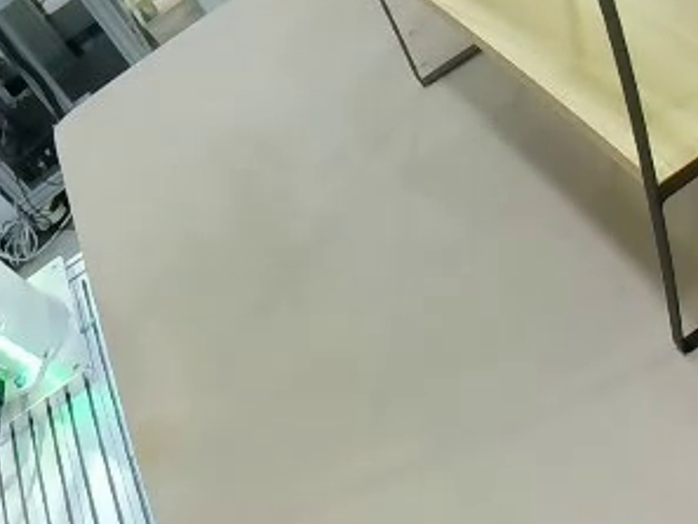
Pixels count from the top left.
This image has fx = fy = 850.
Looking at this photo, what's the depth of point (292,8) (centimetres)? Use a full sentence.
From where the picture was taken, point (292,8) is about 101.9 centimetres away.
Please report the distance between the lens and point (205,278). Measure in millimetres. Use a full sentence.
In this image, the depth of point (205,278) is roughly 779 millimetres.
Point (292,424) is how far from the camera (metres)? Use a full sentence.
The distance between the lens and point (292,424) is 0.634 metres.
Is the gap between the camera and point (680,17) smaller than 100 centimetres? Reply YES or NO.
YES
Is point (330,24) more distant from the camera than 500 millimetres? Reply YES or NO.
YES
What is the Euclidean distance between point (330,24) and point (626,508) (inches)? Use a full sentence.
The actual distance between point (330,24) and point (626,508) is close to 26.1 inches.
